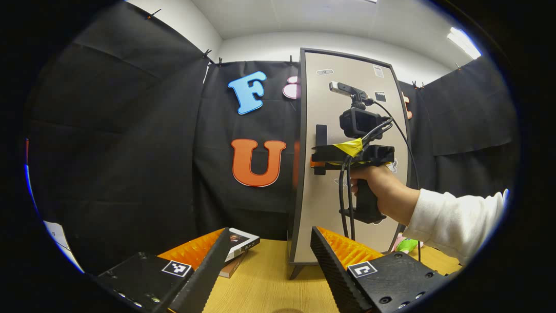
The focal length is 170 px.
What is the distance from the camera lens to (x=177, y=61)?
677 millimetres

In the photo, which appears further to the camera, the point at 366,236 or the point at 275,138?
the point at 275,138

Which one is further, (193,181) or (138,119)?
(193,181)

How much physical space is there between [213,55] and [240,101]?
115.3cm

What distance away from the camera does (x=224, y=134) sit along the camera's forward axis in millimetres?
917

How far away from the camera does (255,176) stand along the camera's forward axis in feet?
2.83

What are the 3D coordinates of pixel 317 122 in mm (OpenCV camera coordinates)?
(109, -106, 436)

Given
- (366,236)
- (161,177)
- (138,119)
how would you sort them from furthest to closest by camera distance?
(161,177), (138,119), (366,236)

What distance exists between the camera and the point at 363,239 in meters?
0.40

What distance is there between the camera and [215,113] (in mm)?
930

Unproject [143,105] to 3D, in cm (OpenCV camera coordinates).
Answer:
(-63.7, -27.6, 55.1)

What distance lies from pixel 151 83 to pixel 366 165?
0.95 meters

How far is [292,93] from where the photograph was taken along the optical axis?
3.102 ft

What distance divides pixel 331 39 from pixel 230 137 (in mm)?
1665

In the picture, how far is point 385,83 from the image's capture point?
441mm

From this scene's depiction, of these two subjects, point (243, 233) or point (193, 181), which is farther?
point (193, 181)

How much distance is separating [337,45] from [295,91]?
3.566ft

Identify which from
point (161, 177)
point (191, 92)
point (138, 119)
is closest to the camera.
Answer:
point (138, 119)

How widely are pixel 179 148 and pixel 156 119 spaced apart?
224mm

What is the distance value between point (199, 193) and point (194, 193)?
3.4cm

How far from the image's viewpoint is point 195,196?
86.3 centimetres

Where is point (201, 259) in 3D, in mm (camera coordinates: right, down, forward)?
(-51, 79, 82)

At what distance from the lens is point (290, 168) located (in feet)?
2.81
